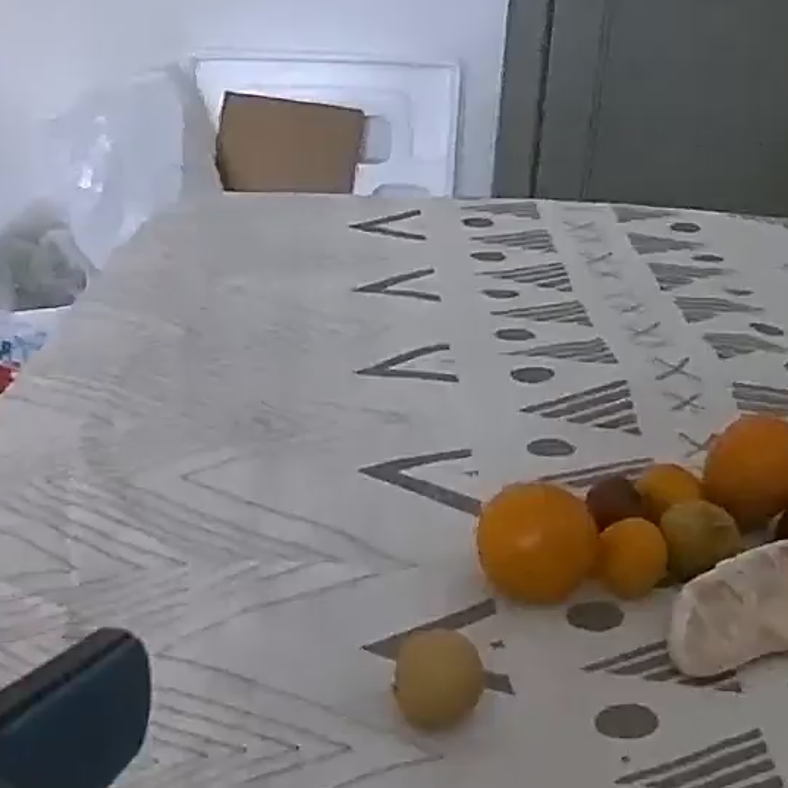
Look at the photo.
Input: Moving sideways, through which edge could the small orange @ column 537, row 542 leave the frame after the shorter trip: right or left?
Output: right
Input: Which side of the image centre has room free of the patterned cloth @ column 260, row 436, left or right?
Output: right
